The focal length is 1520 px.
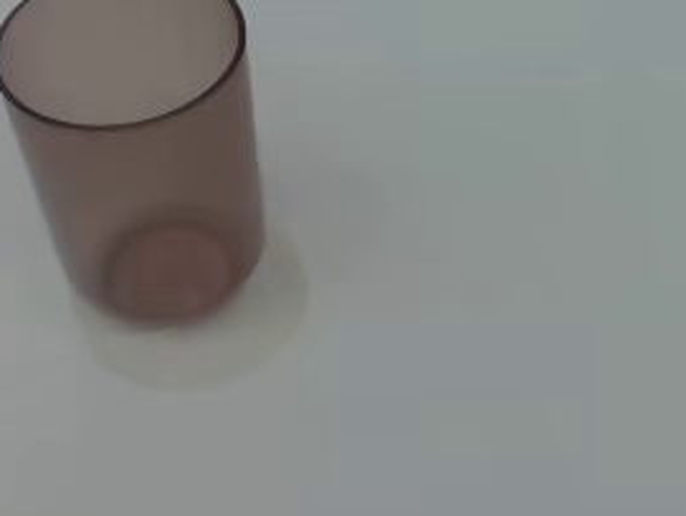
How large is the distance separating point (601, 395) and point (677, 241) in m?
0.062

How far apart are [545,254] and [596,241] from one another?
16 millimetres

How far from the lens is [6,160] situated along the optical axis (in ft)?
1.685

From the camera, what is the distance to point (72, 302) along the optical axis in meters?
0.471

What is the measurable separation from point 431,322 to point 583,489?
0.070 m

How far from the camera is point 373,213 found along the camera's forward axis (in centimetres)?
48.4

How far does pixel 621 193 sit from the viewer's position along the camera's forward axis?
481 millimetres

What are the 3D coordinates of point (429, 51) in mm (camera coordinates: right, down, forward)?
(30, -72, 530)

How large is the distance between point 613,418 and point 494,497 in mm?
42

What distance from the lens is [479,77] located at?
521 millimetres

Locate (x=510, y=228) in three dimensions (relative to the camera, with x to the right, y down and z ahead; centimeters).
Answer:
(5.2, -0.9, 47.6)

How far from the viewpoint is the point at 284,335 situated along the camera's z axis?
0.457 metres

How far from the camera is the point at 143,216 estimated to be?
1.360 feet

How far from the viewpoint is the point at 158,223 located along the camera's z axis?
419 mm

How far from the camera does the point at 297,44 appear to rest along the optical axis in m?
0.539

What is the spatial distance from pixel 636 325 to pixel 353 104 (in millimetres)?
130

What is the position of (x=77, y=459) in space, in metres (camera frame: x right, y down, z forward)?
(-0.074, 0.055, 0.436)

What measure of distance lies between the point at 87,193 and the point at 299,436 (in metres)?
0.091
